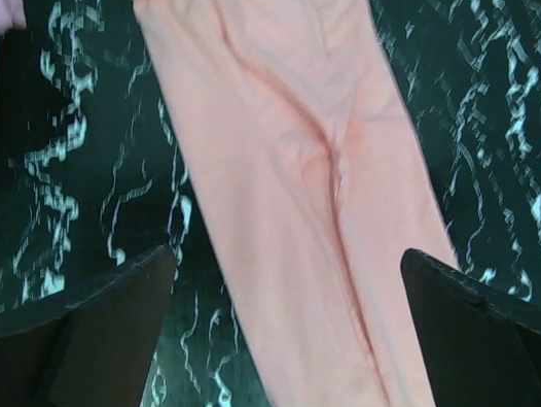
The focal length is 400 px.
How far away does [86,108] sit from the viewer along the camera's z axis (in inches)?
15.26

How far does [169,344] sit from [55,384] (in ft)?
0.93

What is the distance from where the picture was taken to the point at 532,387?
68 millimetres

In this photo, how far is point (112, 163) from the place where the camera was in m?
0.38

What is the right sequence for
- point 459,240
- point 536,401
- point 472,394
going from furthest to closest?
point 459,240
point 472,394
point 536,401

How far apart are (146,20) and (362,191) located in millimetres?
275

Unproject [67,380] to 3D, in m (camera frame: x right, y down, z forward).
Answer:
(-0.041, 0.036, 0.083)

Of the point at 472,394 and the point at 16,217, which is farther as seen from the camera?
the point at 16,217

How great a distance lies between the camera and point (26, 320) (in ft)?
0.26

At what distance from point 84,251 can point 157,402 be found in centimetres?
14.2

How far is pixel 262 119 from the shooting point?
0.40m

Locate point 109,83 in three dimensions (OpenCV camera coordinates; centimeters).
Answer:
(-15.5, -11.5, 39.6)

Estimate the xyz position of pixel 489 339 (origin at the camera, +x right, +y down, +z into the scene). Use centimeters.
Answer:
(4.8, 3.0, 8.4)

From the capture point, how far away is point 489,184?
16.40 inches

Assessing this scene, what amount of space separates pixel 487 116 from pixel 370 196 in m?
0.18

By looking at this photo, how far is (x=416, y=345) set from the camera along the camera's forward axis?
0.36 m

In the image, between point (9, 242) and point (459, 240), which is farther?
point (459, 240)

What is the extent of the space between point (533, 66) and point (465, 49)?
89mm

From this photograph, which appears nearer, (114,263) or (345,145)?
(114,263)

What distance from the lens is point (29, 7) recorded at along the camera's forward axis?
1.330 ft

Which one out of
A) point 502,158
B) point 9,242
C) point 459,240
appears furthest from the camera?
point 502,158

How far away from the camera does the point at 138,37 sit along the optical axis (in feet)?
1.35

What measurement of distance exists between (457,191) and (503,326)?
0.37 metres
